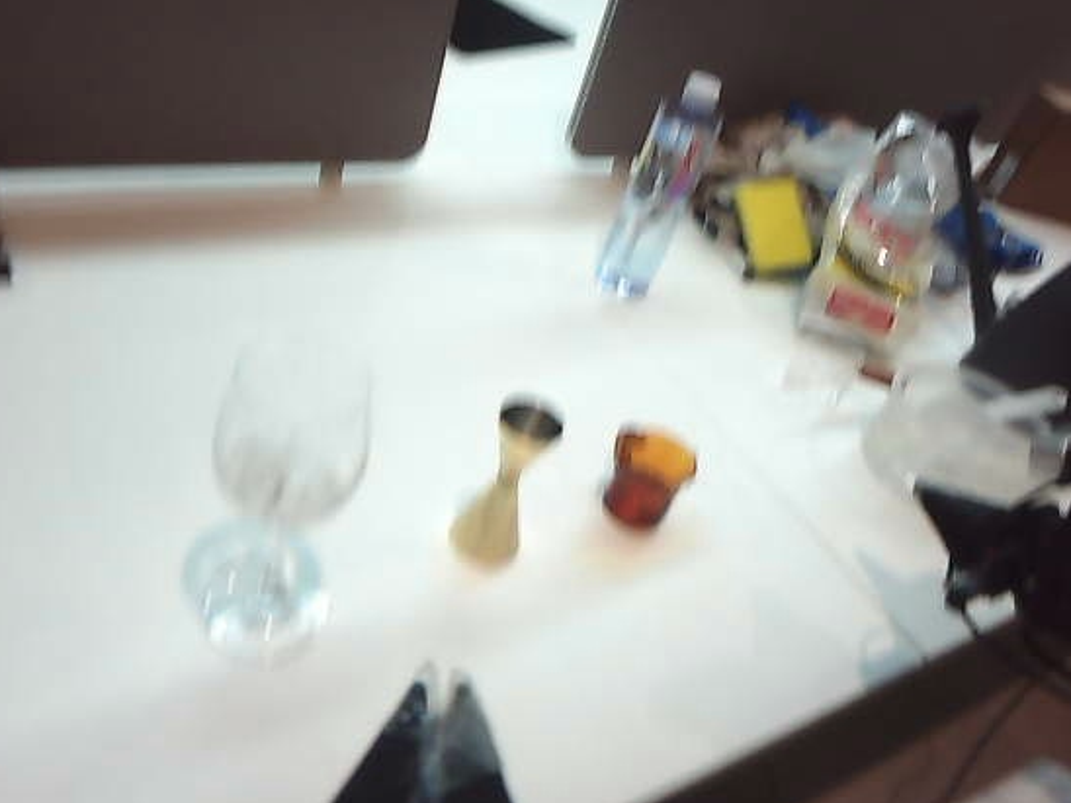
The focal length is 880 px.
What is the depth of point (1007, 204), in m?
1.442
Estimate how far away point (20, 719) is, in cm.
46.3
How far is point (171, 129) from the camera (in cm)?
81.8
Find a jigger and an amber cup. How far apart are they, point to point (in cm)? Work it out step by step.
Jigger: pixel (483, 530), depth ≈ 60.7 cm
Amber cup: pixel (653, 462), depth ≈ 65.7 cm
Difference across the image ≈ 13.0 cm
Depth difference = 65.7 − 60.7 = 5.0 cm
Distance = √(difference across the image² + depth difference²) = √(13.0² + 5.0²) = 13.9 cm
